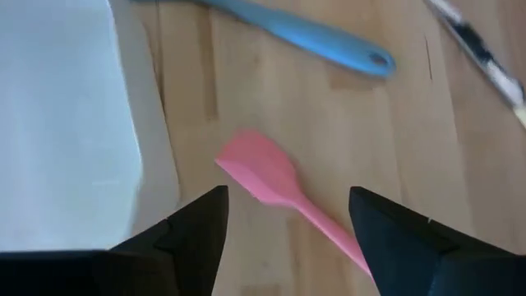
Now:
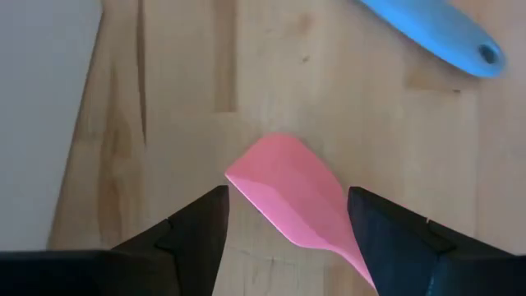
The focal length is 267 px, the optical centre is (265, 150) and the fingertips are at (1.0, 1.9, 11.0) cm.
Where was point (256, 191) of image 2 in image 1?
[234, 168]
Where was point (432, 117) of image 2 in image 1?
[352, 106]
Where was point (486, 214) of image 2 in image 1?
[407, 173]
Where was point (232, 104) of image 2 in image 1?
[215, 114]
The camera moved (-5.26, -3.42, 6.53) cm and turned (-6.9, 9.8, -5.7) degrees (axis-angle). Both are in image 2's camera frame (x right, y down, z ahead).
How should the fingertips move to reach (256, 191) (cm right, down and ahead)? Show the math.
Same point in image 1: (234, 168)
Lens distortion: small
Corrected for the turn = (234, 168) rotated by (6.9, -9.8, 5.7) degrees = (186, 130)
Parallax in x = 186 - 256 = -70 px
Pixels from centre = 186 - 265 = -79 px
Depth = (focal length * move right - pixels from centre * move ahead) / parallax = (267 * (-5.26) - (-79) * 6.53) / (-70) = (-1404.42 - (-515.87)) / (-70) = -888.55 / (-70) = 12.7 cm
Right of the camera = (x - centre x) * depth / focal length = (256 - 265) * 12.7 / 267 = -0.4 cm
Down from the camera = (y - centre y) * depth / focal length = (191 - 150) * 12.7 / 267 = 2.0 cm
Offset = (right, down, depth) - fingertips = (-0.4, 2.0, 12.7) - (1.0, 1.9, 11.0) = (-1.4, 0.1, 1.7) cm
Between the fingers? no
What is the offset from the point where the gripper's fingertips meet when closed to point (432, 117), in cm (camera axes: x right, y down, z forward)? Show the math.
Same point in image 1: (352, 106)
Lens distortion: small
Corrected for the turn = (352, 106) rotated by (6.9, -9.8, 5.7) degrees = (311, 81)
Parallax in x = 311 - 432 = -121 px
Pixels from centre = 311 - 265 = 46 px
Depth = (focal length * move right - pixels from centre * move ahead) / parallax = (267 * (-5.26) - 46 * 6.53) / (-121) = (-1404.42 - 300.38) / (-121) = -1704.8 / (-121) = 14.1 cm
Right of the camera ≈ 9.0 cm
Down from the camera ≈ -1.8 cm
Offset = (right, down, depth) - fingertips = (9.0, -1.8, 14.1) - (1.0, 1.9, 11.0) = (8.0, -3.7, 3.1) cm
Between the fingers? no
